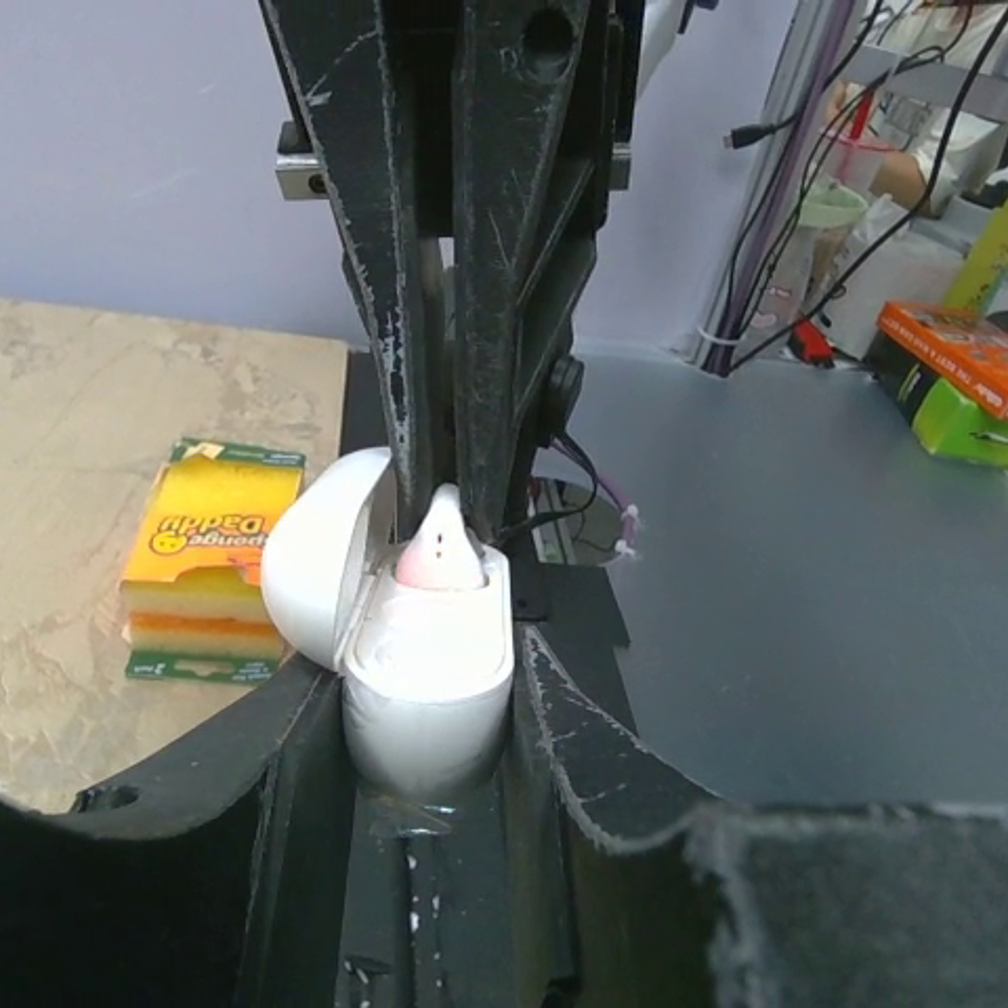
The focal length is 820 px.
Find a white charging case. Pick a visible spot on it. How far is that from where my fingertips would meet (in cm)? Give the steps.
Where the fingertips would meet: pixel (432, 646), depth ≈ 14.8 cm
White charging case: pixel (425, 660), depth ≈ 11.1 cm
Forward = object depth − fingertip depth = 11.1 − 14.8 = -3.7 cm
Right of the fingertips ≈ 0.1 cm
Down from the fingertips ≈ -0.4 cm
Distance = √(forward² + right² + down²) = √((-3.7)² + 0.1² + (-0.4)²) = 3.7 cm
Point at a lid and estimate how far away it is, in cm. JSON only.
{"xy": [330, 536], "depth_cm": 11.4}
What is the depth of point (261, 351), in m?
0.653
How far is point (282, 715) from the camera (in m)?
0.097
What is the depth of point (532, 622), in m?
0.442
